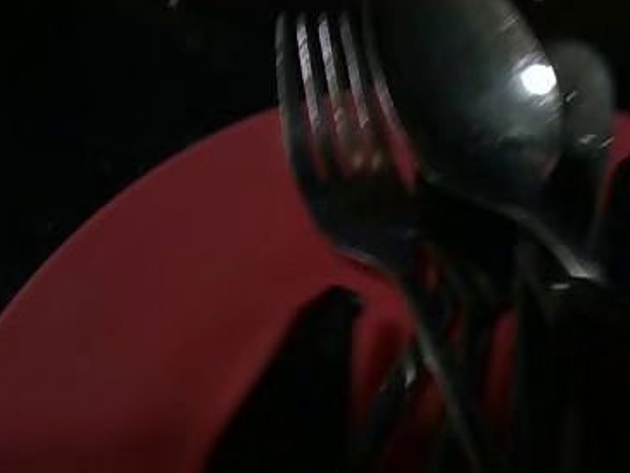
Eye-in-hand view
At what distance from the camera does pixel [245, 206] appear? 5.9 in
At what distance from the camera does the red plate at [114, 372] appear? 5.2 in
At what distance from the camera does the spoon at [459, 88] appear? 5.6 in
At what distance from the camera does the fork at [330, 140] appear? 5.9 in
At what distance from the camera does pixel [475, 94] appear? 5.5 in
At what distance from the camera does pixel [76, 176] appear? 7.1 in
